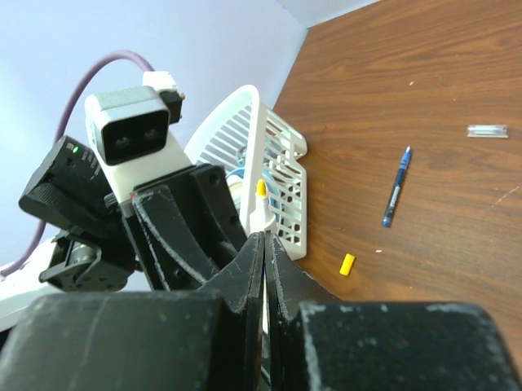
**With sorted(objs, key=lambda o: -o.x), would the small yellow cap at (348, 260) appear after or before a detection at the image's centre column?**
Before.

**Would the small yellow cap at (348, 260) appear on the right or left if this photo were shown unmirrored?**
Right.

**Which side edge, left or right, would the blue pen at (397, 185) leave the frame through if it took the shortest horizontal path out?**
Right.

**If the photo were flipped upside down, which of the blue pen at (397, 185) or the small yellow cap at (348, 260) would end up nearer the top edge?**
The small yellow cap.

